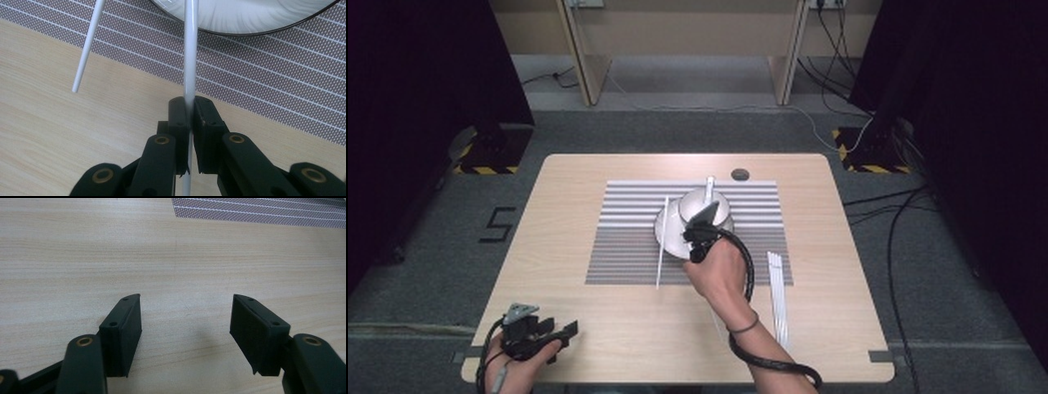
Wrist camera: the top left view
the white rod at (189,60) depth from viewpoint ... 0.088 m
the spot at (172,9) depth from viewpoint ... 0.129 m
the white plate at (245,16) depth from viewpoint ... 0.133 m
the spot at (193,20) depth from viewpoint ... 0.083 m
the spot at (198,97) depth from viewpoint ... 0.102 m
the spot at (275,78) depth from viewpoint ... 0.152 m
